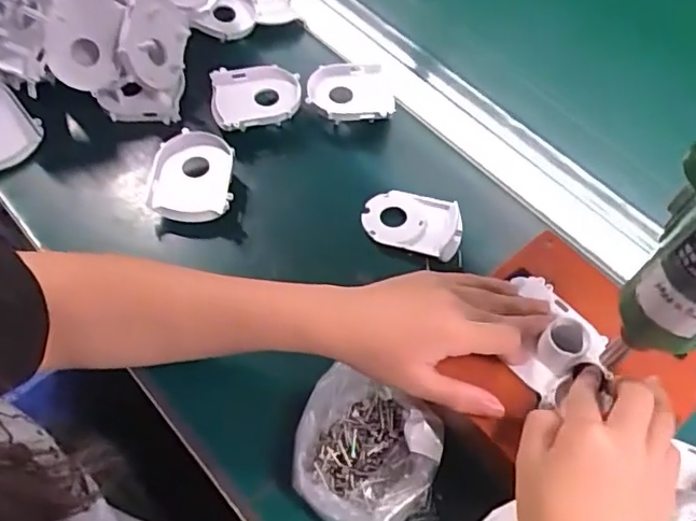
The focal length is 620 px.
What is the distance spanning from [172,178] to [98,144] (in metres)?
0.091

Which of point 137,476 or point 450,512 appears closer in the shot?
point 450,512

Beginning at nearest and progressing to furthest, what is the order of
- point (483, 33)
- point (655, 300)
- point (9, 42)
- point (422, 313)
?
point (655, 300) < point (422, 313) < point (9, 42) < point (483, 33)

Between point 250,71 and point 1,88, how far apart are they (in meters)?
0.212

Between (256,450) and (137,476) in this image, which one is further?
(137,476)

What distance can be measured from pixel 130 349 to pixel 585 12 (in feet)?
2.603

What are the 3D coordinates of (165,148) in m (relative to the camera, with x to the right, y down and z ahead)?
(-0.156, -0.096, 0.530)

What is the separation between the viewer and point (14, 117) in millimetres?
533

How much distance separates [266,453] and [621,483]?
0.230 m

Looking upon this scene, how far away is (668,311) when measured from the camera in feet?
0.929

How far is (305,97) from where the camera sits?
1.867 ft

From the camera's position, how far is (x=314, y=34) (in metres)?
0.646

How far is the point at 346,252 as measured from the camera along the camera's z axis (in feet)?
1.710

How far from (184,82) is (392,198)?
0.222 meters

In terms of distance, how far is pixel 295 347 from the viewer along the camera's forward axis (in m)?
0.391

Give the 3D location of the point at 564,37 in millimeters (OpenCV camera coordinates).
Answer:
(327, -339, 940)

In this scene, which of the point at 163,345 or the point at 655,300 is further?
the point at 163,345

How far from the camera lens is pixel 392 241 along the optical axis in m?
0.522

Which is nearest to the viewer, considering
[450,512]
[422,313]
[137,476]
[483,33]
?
[422,313]

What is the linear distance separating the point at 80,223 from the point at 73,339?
0.172m

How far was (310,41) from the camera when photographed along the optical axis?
64.4 centimetres

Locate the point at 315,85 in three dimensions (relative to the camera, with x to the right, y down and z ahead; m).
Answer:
(-0.031, -0.164, 0.583)

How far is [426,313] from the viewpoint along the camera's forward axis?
37.2cm
